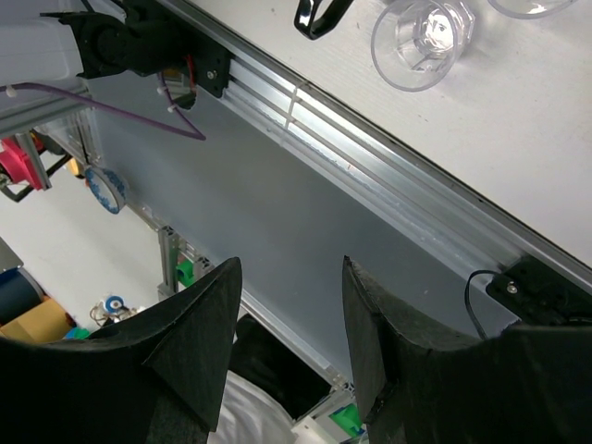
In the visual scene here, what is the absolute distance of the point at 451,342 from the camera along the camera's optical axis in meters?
0.066

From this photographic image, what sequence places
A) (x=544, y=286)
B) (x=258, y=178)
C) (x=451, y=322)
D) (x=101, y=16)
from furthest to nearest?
(x=258, y=178), (x=451, y=322), (x=101, y=16), (x=544, y=286)

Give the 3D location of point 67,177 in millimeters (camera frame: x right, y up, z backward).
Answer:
(-1565, 286, -2385)

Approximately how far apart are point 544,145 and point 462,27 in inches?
4.72

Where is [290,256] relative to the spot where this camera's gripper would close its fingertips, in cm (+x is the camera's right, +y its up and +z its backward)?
(-1.5, -4.4, -47.0)

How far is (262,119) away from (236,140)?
7.3 centimetres

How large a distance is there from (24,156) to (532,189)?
56.01 inches

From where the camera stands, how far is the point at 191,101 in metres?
0.551

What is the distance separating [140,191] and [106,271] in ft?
5.257

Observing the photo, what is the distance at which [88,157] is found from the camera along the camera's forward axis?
0.939m

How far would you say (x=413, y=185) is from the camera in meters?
0.400

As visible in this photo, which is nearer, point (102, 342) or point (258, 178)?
point (102, 342)

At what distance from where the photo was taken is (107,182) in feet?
2.676

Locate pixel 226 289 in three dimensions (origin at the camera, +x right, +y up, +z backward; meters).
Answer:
(-0.025, -0.023, -0.119)

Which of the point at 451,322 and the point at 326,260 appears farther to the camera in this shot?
the point at 326,260

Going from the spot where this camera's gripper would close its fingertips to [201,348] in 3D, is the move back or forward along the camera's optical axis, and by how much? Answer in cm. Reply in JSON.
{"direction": "back", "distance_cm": 5.7}

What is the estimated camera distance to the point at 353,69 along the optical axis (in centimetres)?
37.1

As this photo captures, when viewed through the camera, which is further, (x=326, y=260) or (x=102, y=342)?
(x=326, y=260)

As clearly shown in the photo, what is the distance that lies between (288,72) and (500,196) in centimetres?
26.8

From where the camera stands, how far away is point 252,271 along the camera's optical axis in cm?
72.9

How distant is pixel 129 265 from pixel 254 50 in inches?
83.34

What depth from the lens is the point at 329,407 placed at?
2.682 feet

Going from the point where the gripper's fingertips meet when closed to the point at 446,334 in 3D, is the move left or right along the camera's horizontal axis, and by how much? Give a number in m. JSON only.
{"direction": "right", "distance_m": 0.034}

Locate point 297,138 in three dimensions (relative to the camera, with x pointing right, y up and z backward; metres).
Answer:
(-0.007, 0.105, -0.466)

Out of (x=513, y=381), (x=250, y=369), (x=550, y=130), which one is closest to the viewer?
(x=513, y=381)

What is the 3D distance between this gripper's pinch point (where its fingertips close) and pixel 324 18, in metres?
0.226

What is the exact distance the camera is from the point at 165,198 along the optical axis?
2.602 ft
